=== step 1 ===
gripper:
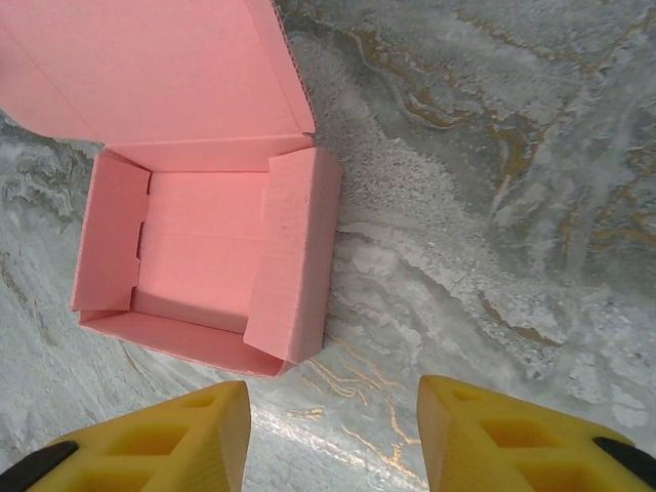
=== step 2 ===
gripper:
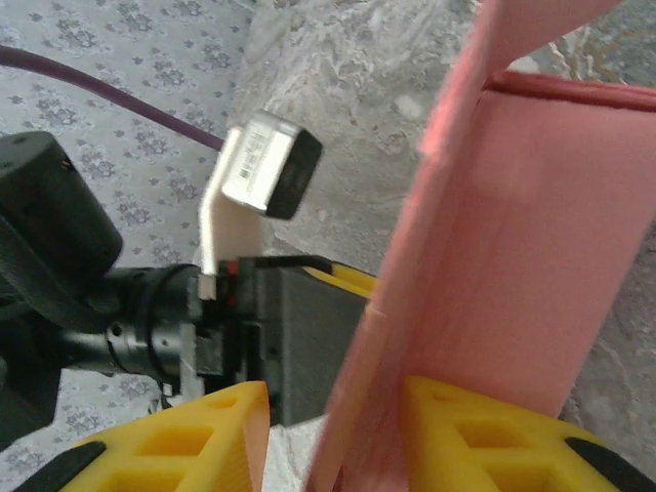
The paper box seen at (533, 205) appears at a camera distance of 8.4 cm.
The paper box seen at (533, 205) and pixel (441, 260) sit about 2.2 cm from each other.
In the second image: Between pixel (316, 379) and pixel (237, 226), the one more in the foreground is pixel (316, 379).
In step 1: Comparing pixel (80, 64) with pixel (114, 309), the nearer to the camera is pixel (80, 64).
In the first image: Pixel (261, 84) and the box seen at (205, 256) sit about 13.6 cm from each other.
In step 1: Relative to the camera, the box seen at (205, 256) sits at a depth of 25.7 cm.
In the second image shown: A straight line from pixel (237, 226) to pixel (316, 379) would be 7.9 cm long.
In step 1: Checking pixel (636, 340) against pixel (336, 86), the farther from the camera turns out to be pixel (336, 86).
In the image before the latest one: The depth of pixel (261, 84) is 15.3 cm.
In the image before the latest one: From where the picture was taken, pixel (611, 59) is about 17.5 cm away.
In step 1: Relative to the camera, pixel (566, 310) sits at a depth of 17.3 cm.
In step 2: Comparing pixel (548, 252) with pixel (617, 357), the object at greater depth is pixel (617, 357).
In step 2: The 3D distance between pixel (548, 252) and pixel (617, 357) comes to 10.1 cm.
